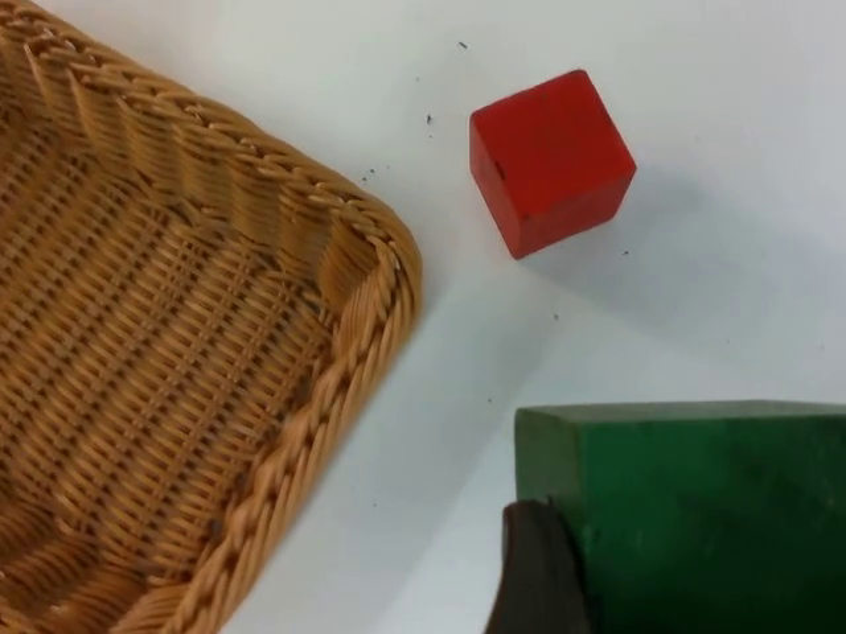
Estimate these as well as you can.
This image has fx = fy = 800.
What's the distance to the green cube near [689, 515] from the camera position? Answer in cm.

10.1 centimeters.

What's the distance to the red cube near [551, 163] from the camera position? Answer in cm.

30.7 centimeters.

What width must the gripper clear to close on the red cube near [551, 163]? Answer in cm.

6.3 centimeters.

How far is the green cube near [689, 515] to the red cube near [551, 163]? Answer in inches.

8.9 inches.

